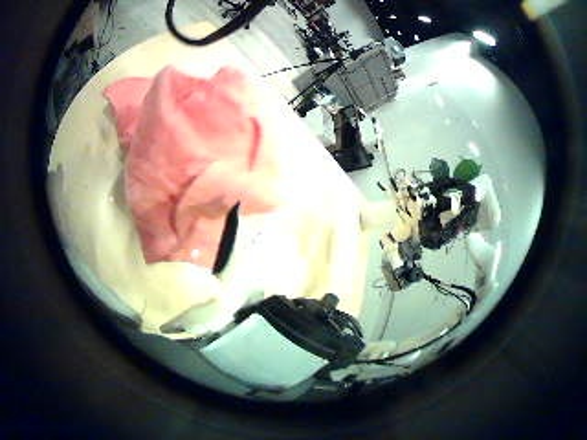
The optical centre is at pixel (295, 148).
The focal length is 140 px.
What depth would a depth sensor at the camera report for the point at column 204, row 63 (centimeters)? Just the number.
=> 24.3
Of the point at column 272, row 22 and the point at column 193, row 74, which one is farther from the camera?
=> point at column 272, row 22
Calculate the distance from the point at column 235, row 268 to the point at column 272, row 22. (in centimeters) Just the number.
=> 381.4
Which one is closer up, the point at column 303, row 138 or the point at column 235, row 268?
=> point at column 235, row 268
